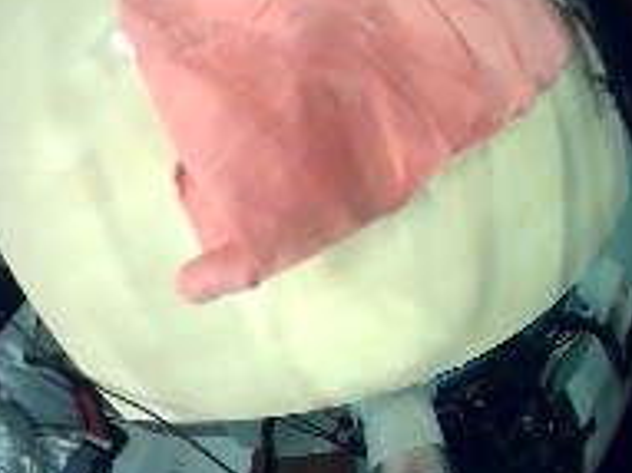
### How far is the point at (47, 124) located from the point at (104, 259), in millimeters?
152 mm.

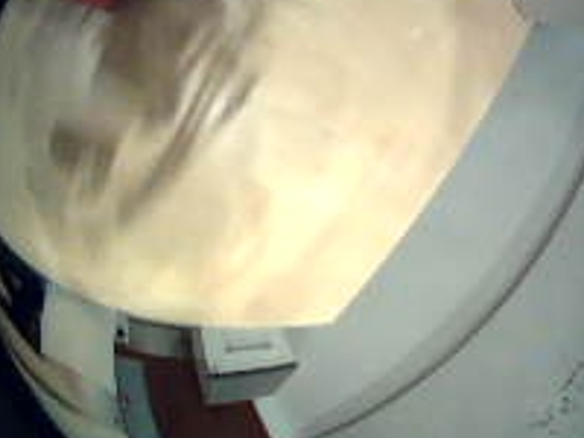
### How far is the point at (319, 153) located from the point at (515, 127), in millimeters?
745 mm.

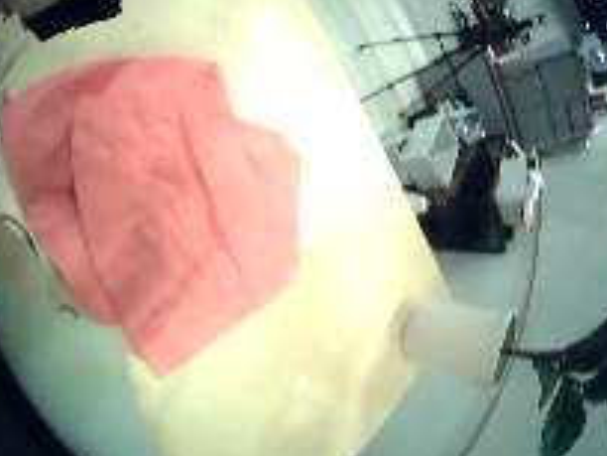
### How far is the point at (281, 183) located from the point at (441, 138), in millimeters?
1434 mm.

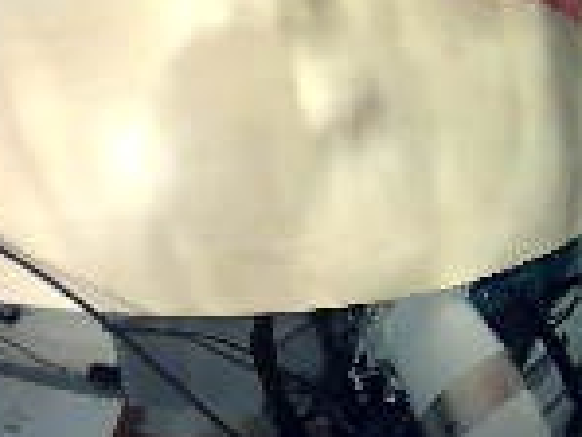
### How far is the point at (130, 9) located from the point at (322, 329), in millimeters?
475 mm.

